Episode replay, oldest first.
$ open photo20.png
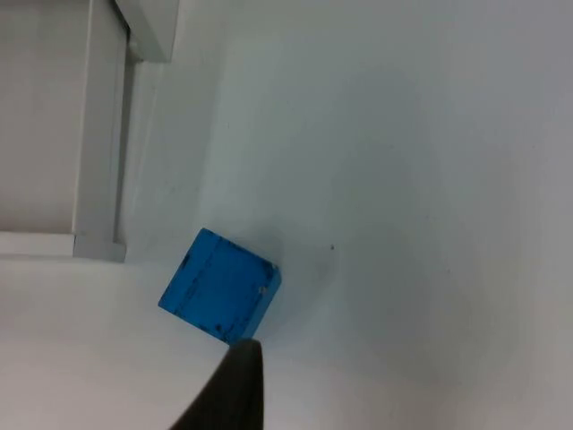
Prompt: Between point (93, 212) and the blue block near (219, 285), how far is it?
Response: 8.5 cm

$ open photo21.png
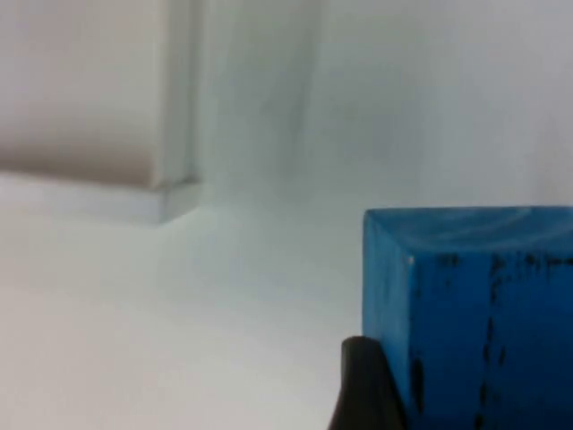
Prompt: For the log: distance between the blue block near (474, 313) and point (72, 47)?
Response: 23.6 cm

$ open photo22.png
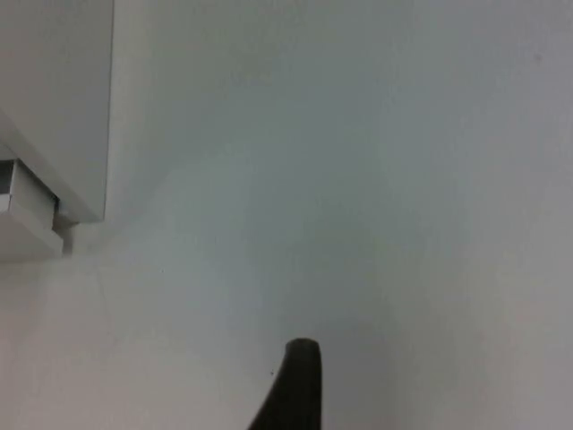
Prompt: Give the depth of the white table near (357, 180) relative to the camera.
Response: 41.9 cm

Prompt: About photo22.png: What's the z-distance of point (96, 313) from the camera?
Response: 39.0 cm

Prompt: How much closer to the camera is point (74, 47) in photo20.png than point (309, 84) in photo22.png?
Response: 8.5 cm

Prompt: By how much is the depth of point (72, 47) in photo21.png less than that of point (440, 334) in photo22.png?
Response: 11.4 cm

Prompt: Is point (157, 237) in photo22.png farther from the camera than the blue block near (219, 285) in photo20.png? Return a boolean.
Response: True

